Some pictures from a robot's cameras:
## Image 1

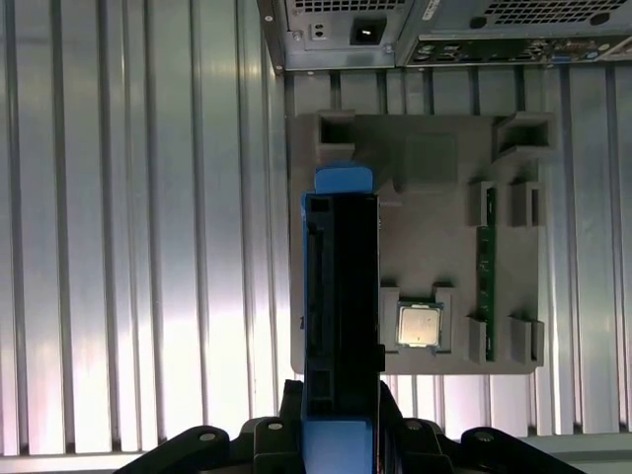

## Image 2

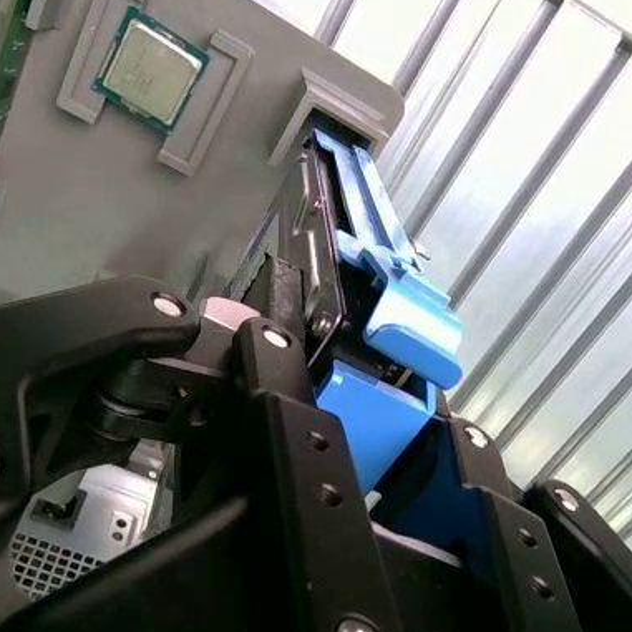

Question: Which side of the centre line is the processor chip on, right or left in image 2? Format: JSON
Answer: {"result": "left"}

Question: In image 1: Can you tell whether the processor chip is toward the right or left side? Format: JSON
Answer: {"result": "right"}

